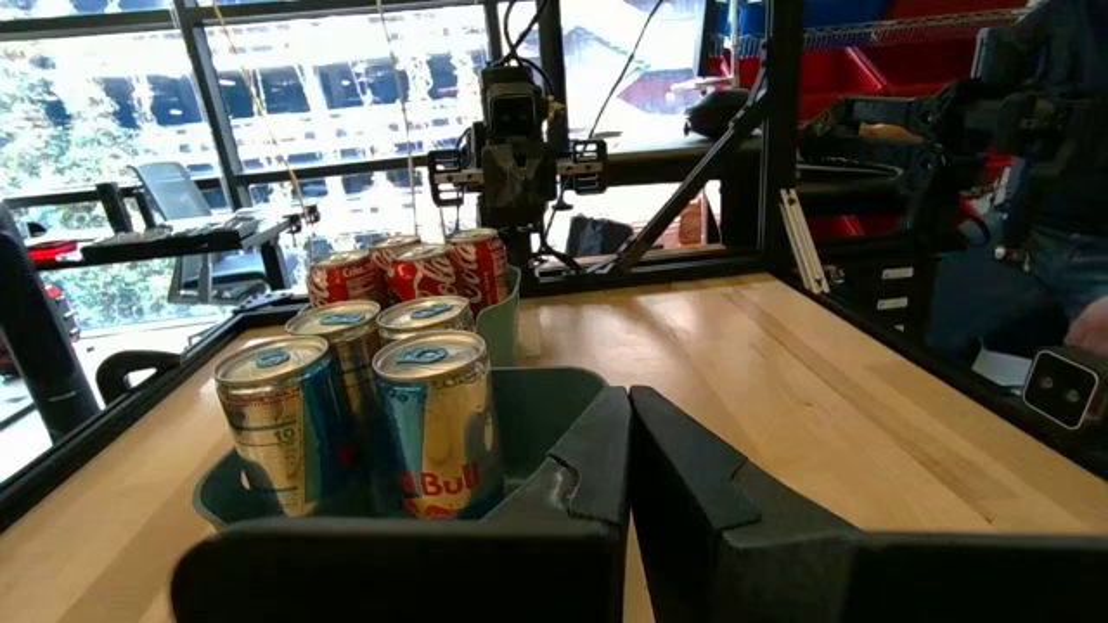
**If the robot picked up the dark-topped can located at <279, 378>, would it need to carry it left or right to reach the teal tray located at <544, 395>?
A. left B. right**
B. right

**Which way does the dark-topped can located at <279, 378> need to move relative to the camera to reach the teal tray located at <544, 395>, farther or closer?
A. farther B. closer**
A. farther

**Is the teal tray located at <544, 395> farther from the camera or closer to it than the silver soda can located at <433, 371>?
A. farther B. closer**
A. farther

